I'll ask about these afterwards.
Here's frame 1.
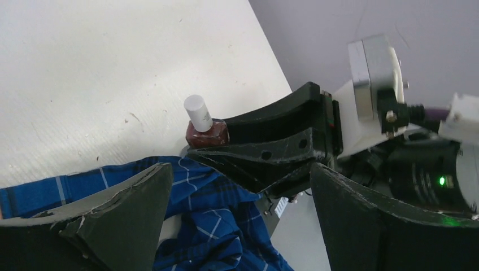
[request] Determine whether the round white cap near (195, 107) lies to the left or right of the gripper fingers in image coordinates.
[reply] Left
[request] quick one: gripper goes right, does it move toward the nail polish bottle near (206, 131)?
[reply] No
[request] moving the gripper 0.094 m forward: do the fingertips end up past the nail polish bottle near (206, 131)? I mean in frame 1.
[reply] Yes
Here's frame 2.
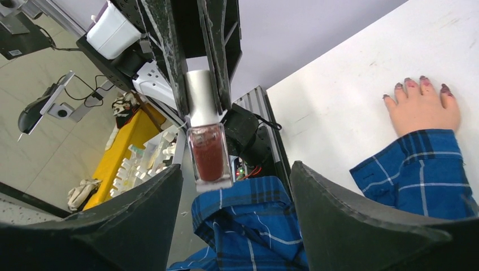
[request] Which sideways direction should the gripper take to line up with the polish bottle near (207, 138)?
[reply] Left
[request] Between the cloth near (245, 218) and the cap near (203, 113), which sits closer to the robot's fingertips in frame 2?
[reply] The cap
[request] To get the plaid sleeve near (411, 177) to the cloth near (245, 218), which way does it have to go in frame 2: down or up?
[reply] Down
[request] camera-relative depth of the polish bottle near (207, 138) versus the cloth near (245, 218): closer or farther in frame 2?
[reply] Closer
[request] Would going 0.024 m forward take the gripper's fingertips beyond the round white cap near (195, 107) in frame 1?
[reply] No
